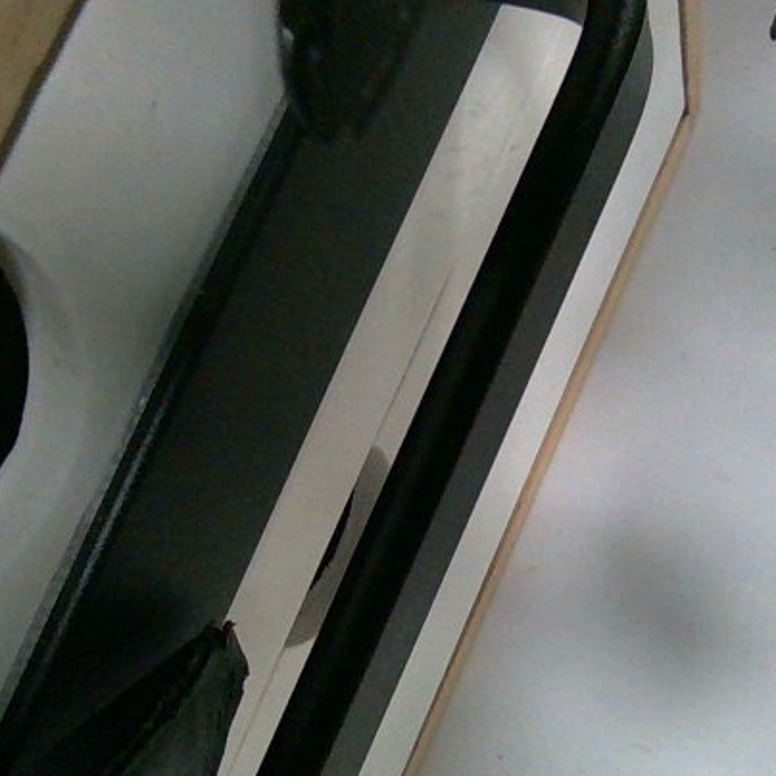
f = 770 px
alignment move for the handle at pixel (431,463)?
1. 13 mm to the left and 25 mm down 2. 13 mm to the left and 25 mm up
2
